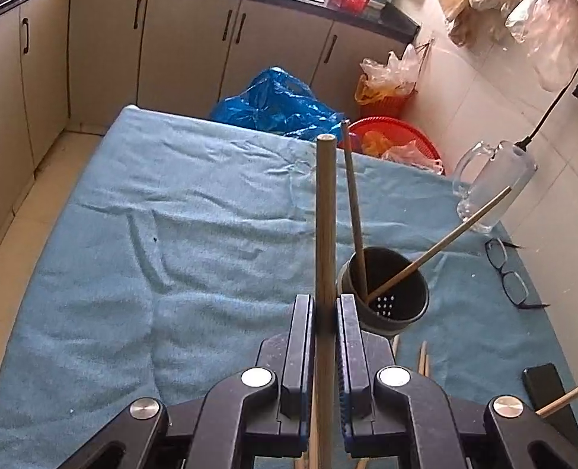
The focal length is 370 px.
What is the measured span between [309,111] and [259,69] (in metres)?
0.65

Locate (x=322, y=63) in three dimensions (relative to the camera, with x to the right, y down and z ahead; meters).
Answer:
(0.123, -0.686, 1.348)

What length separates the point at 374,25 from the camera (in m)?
1.23

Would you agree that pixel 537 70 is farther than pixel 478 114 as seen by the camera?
No

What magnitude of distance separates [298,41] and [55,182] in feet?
3.75

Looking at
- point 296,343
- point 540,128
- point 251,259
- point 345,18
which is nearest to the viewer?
point 296,343

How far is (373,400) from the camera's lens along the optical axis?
77 mm

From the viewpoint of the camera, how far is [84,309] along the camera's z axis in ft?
1.00

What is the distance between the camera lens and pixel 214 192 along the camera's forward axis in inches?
18.26

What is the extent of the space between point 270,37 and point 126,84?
2.124 feet

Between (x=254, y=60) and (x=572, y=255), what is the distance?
127.7 centimetres

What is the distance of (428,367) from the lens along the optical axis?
368 mm

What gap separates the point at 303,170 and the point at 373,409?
0.49 metres

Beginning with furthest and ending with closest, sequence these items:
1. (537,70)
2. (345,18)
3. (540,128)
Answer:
(345,18) → (540,128) → (537,70)

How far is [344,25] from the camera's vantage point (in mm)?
1231

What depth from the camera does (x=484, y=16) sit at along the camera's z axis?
0.79 meters

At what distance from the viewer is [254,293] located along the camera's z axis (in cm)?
37.9

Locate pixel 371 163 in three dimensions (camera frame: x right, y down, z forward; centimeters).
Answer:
(14.4, -12.5, 61.7)

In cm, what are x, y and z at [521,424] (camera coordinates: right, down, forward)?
(4.5, 4.0, 5.5)

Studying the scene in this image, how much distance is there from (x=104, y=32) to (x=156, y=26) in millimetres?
233

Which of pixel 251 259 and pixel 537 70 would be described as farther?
pixel 537 70

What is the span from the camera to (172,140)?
20.06 inches

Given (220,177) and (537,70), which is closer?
(220,177)
